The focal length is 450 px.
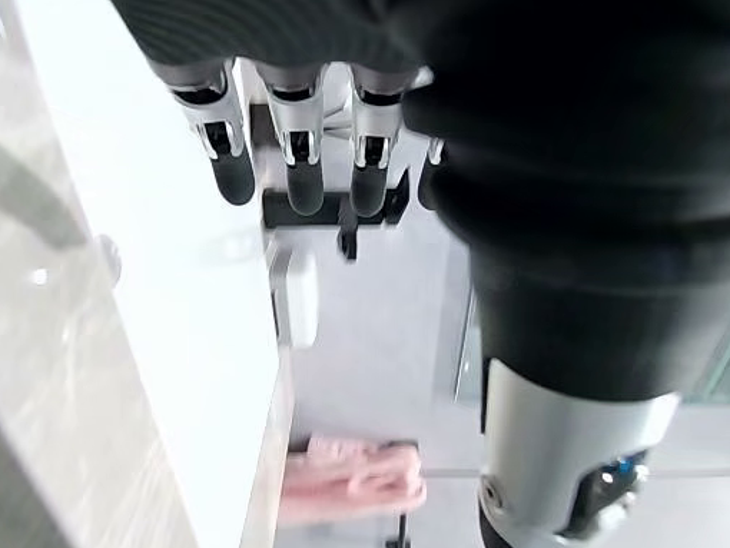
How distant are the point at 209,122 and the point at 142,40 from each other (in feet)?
0.145

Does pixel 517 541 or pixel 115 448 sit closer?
pixel 517 541

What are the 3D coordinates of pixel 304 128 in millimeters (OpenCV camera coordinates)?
(-22, -52, 163)

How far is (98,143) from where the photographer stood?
0.617 feet

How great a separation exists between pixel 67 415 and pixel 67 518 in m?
0.046

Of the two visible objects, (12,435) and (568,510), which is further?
(12,435)

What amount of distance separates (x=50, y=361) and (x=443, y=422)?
822mm

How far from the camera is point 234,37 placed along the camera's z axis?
8.3 centimetres

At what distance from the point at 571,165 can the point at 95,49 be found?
0.196 meters

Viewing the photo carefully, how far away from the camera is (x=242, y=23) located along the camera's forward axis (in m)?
0.078

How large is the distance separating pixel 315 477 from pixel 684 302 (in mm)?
865

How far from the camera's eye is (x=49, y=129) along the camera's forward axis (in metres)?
0.160

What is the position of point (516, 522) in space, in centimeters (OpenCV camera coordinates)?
(4.5, 7.4, 13.1)

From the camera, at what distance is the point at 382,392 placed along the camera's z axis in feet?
2.798

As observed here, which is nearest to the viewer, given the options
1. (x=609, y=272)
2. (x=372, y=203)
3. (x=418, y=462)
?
(x=609, y=272)

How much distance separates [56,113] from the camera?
0.164m

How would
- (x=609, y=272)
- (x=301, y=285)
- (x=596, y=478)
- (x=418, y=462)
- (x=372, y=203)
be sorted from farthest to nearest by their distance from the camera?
(x=418, y=462), (x=301, y=285), (x=372, y=203), (x=596, y=478), (x=609, y=272)

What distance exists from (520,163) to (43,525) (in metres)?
0.221

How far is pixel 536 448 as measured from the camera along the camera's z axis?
10.8cm

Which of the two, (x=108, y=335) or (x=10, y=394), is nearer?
(x=10, y=394)

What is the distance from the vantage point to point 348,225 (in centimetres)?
57.2

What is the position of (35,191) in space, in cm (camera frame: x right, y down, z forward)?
(-11.3, -2.8, 15.7)

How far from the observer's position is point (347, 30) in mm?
73
